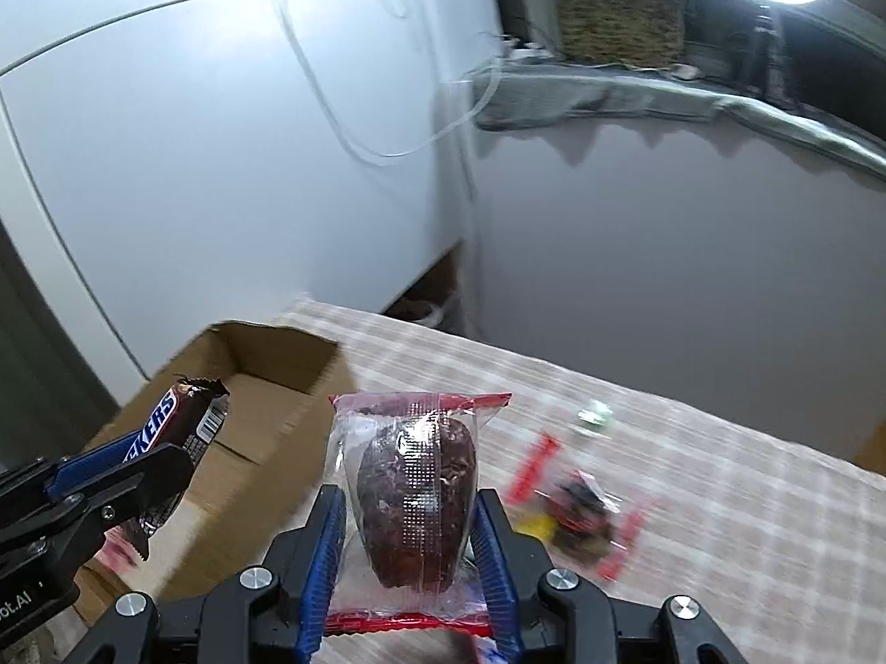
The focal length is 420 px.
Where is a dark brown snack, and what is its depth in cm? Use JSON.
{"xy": [417, 473], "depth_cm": 10.4}
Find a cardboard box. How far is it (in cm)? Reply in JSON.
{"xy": [283, 375], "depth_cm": 36.2}
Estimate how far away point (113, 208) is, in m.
0.290
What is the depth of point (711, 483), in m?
0.223
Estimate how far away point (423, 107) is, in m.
0.576
